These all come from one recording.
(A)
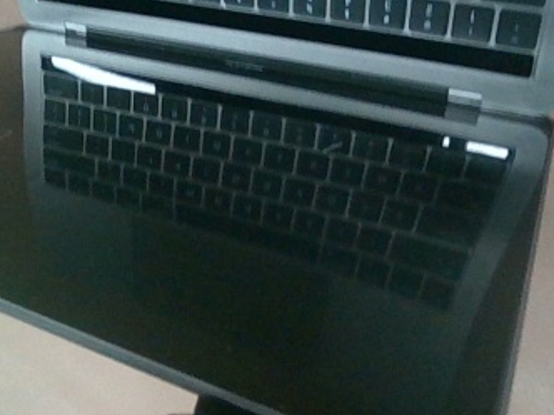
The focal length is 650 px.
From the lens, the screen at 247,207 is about 0.205 m away.
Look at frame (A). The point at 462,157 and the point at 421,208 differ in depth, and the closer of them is the point at 421,208.
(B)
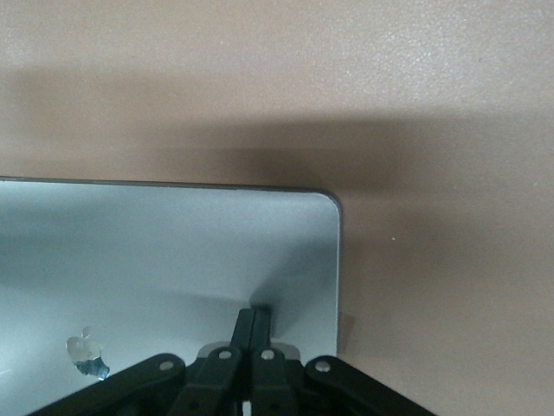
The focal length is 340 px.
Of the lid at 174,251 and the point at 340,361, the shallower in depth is the point at 340,361.
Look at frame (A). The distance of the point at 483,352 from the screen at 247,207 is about 0.086 m.
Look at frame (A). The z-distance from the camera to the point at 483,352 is 0.150 m.
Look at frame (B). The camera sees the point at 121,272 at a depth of 0.181 m.
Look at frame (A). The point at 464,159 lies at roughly 0.247 m from the camera.
